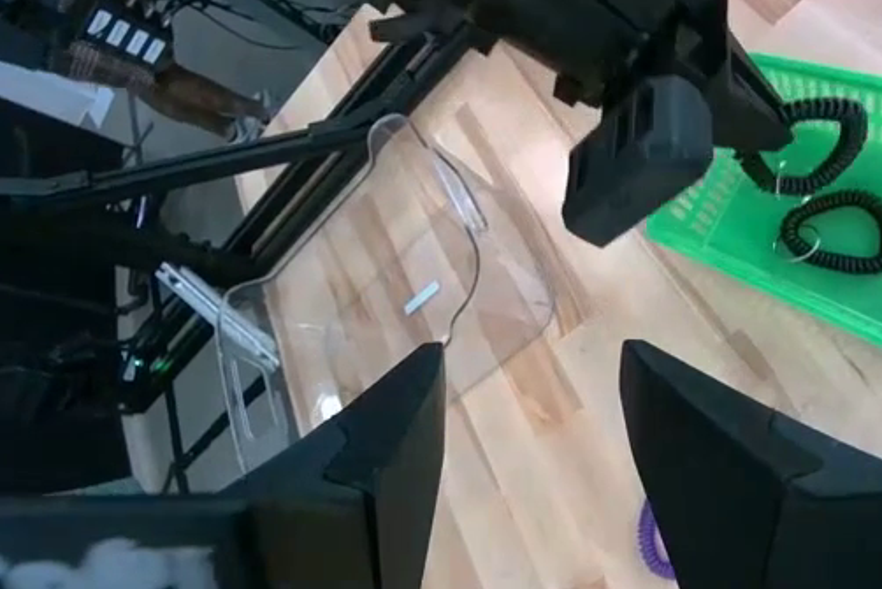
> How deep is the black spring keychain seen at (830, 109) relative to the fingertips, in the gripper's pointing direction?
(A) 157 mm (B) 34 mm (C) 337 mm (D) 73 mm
A
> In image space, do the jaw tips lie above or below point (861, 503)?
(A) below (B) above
B
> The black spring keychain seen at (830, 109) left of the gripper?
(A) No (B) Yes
A
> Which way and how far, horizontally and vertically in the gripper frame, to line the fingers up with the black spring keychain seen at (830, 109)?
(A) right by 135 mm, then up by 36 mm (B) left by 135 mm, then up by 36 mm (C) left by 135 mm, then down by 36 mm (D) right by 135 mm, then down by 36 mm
A
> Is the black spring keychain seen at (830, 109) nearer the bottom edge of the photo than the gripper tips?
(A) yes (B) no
B
